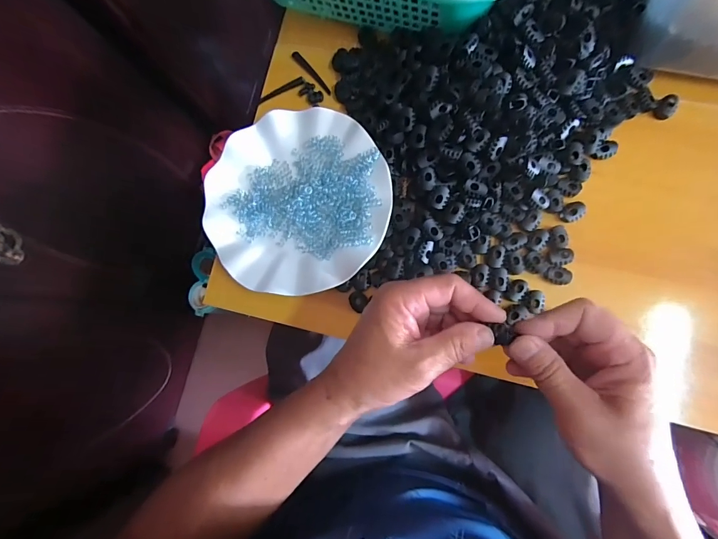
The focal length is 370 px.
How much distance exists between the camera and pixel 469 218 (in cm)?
34.8

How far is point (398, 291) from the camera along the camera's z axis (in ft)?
0.859

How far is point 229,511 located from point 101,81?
0.543m

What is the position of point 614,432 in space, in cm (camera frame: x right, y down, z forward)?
(15.1, 9.6, 22.0)

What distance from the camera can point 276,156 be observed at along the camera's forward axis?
390 mm

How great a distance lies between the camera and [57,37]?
0.420 m

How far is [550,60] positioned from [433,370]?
0.299 metres

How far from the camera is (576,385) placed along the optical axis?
237 mm

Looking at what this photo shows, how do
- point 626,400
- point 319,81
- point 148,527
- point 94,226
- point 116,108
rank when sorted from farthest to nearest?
point 94,226
point 116,108
point 319,81
point 148,527
point 626,400

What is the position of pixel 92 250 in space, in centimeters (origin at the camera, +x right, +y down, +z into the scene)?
(-43.0, -3.1, 60.0)

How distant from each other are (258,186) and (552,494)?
1.465 feet

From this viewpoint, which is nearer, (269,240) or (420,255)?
(420,255)

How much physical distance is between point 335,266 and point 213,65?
0.475 meters

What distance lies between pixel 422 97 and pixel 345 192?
0.112 meters

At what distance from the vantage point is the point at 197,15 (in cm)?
55.0

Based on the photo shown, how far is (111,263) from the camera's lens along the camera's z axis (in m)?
0.637

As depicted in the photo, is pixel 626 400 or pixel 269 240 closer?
pixel 626 400

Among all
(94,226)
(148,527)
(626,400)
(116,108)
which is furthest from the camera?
(94,226)

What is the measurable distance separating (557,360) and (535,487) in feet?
0.791

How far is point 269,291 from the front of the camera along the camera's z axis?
35.7cm

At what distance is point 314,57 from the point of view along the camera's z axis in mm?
403

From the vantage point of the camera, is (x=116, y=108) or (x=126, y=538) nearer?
(x=126, y=538)

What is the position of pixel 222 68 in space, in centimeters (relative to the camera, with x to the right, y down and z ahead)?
(-23.2, -34.3, 63.4)
